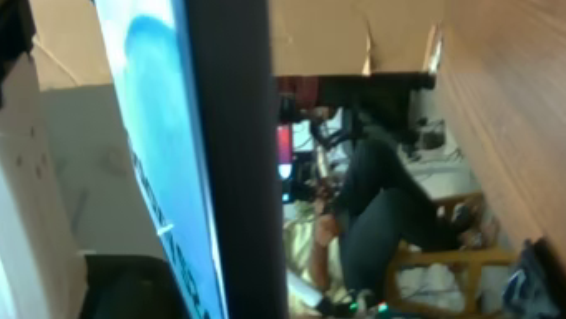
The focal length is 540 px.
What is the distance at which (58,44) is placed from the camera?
828 millimetres

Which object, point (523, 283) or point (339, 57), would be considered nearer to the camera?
point (523, 283)

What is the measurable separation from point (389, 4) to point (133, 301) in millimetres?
623

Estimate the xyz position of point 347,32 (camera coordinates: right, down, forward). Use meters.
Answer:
(0.099, -0.195, 0.843)

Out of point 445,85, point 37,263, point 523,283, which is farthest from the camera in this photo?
point 445,85

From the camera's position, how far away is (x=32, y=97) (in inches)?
10.52

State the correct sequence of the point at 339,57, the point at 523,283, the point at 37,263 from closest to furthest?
the point at 37,263 → the point at 523,283 → the point at 339,57

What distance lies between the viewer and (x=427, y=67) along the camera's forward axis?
0.867 m

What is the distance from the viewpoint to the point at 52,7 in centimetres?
79.3

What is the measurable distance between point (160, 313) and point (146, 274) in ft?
0.105

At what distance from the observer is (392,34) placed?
0.845 meters

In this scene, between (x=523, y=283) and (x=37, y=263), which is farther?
(x=523, y=283)

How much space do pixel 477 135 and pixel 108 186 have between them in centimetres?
341.6

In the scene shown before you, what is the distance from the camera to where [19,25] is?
25.3 centimetres

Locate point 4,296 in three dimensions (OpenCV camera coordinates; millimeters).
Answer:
(-160, 79, 300)

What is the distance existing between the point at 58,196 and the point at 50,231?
21mm

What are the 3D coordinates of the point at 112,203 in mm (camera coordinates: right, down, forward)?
(-1214, 313, 3771)

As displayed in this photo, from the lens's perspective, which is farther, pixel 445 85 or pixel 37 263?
pixel 445 85

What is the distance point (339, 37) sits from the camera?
2.782ft

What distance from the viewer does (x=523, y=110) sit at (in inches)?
22.32

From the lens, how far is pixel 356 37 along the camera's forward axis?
2.783 ft

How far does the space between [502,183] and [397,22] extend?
1.079 ft

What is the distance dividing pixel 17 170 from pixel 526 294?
1.552 feet
